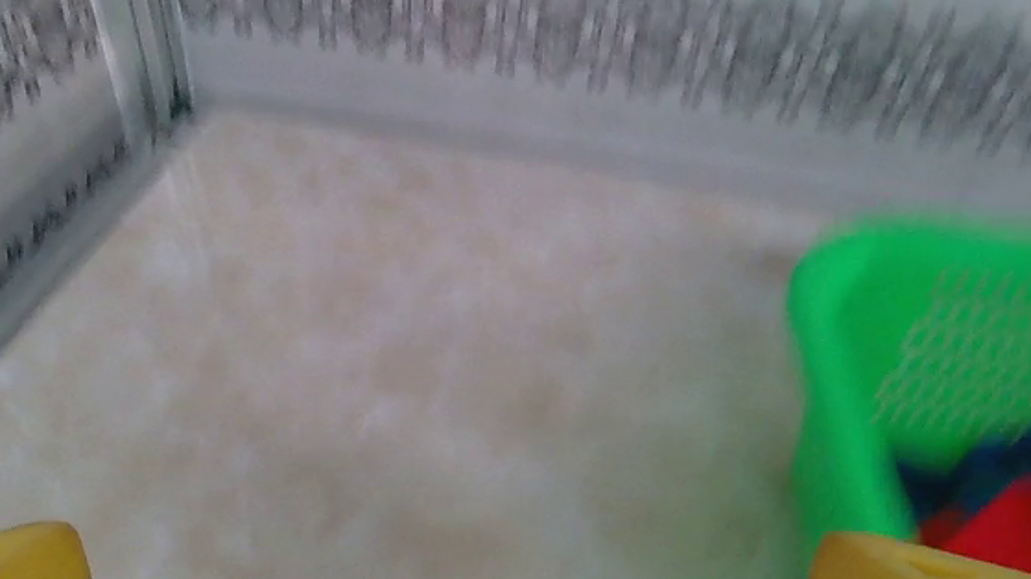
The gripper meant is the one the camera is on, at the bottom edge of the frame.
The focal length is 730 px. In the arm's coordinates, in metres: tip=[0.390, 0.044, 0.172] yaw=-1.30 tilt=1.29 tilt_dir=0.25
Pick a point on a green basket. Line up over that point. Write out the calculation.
Green basket: pixel (915, 314)
Spot straight below the gripper: below the image
Offset right in the image ≈ 0.188 m
Offset up in the image ≈ 0.157 m
Image right, in the arm's axes = (cos(yaw), sin(yaw)) = (cos(-1.30), sin(-1.30)) = (0.267, -0.964)
Image up, in the arm's axes = (-sin(yaw), cos(yaw)) = (0.964, 0.267)
Move = offset right × image right + offset up × image up = 0.188 × (0.267, -0.964) + 0.157 × (0.964, 0.267) = (0.202, -0.139) m
New position = tip + move = (0.390, 0.044) + (0.202, -0.139) = (0.592, -0.095) m
Length of the move = √(0.202² + (-0.139)²) = 0.245 m
Lined up to begin with (within 0.02 m)? 0.245 ≥ 0.02, so no
